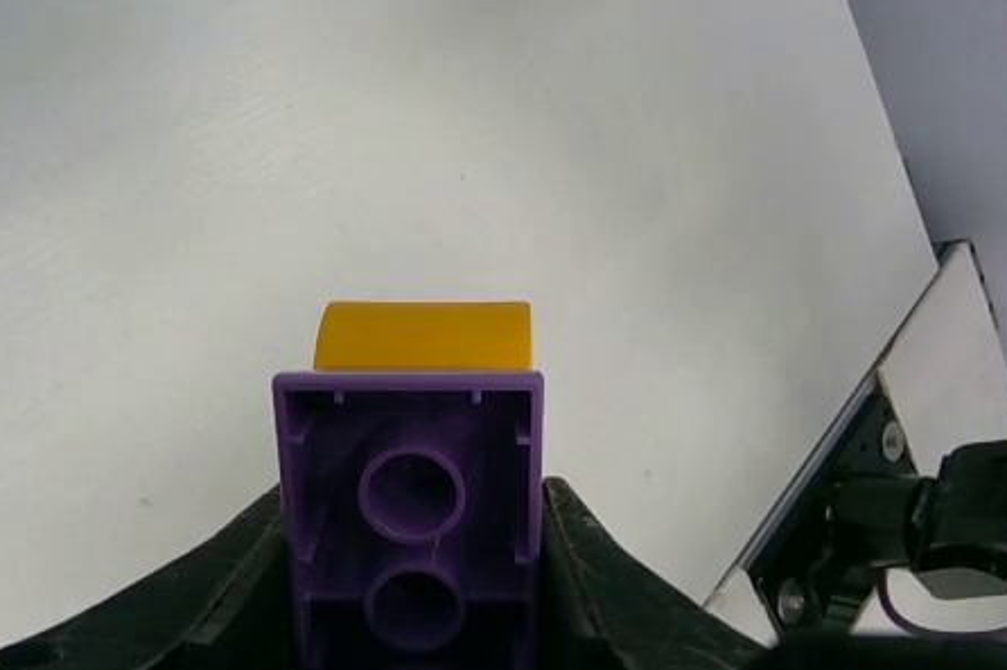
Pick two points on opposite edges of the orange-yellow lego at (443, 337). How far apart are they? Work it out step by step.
True size ~ 3.2 cm
Endpoints: (317, 337), (531, 337)
Size in pixels = 531 - 317 = 214 px
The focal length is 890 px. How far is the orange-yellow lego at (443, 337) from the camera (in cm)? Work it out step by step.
Depth = focal length * true size / size in pixels = 890 * 3.2 / 214 = 13.3 cm
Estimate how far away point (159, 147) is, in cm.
32.9
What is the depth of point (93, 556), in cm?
31.4
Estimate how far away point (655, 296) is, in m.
0.502
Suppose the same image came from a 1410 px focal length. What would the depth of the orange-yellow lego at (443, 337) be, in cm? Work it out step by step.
Depth = focal length * true size / size in pixels = 1410 * 3.2 / 214 = 21.1 cm
